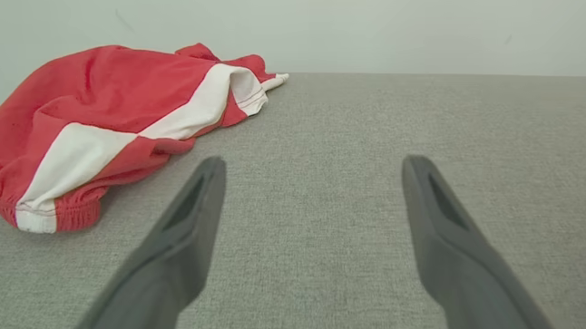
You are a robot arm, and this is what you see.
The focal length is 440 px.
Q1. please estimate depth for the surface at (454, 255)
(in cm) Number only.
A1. 7.8

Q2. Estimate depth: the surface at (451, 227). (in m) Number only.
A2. 0.083

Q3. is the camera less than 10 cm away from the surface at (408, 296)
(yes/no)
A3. No.

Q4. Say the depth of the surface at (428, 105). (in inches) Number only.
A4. 15.8

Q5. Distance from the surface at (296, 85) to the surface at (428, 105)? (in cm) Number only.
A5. 13.9

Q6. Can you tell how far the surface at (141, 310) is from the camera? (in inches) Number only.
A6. 2.8

